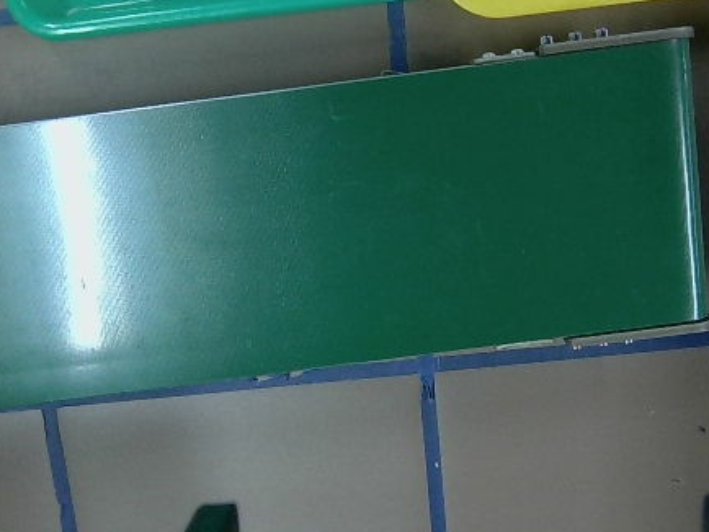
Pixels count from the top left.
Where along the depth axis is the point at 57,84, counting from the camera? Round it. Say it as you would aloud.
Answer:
forty-seven centimetres
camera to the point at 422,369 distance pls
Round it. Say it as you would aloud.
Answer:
forty-nine centimetres
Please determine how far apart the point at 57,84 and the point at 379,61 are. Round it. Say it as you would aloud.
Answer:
nineteen centimetres
